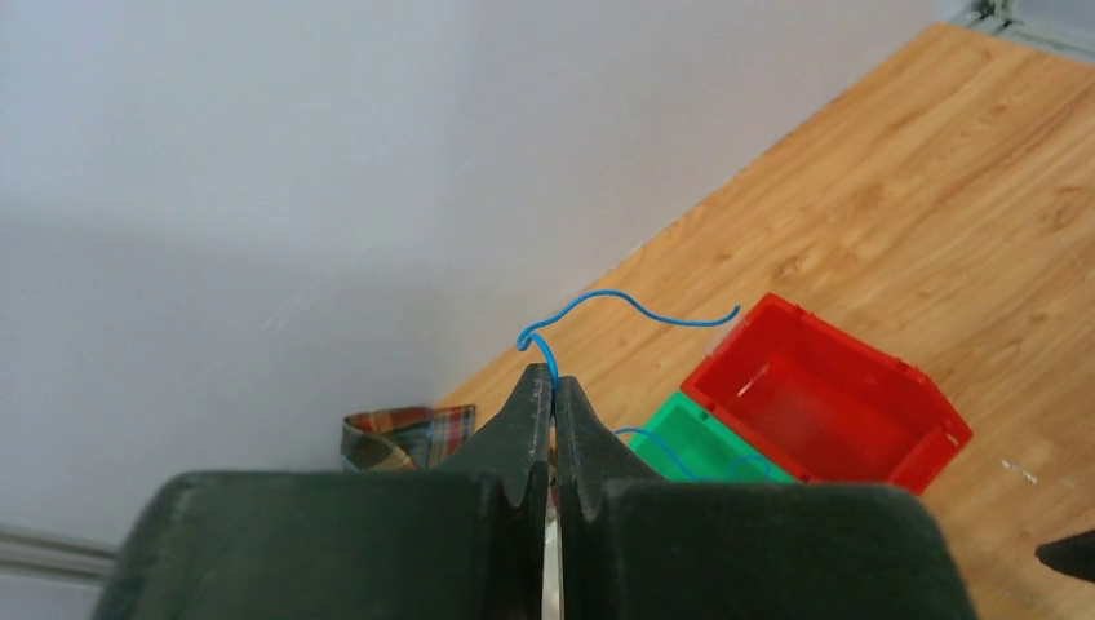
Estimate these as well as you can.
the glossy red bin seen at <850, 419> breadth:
12 cm.
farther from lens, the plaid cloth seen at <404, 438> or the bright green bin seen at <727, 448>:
The plaid cloth.
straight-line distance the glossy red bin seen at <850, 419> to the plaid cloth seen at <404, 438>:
47 cm.
